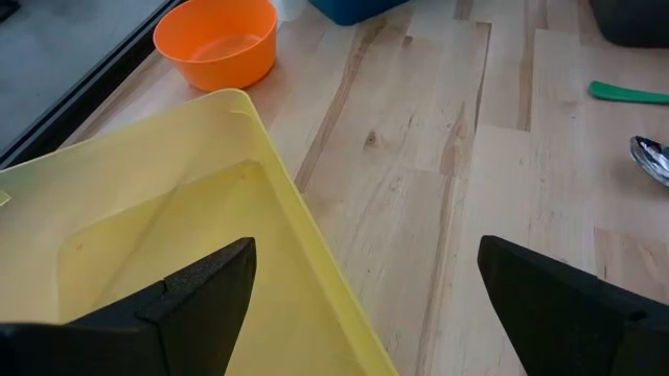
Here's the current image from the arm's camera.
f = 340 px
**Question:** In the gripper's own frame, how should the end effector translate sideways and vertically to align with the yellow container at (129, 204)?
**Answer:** left 6.9 inches and down 1.8 inches

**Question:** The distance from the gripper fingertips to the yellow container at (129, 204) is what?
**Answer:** 9.3 inches

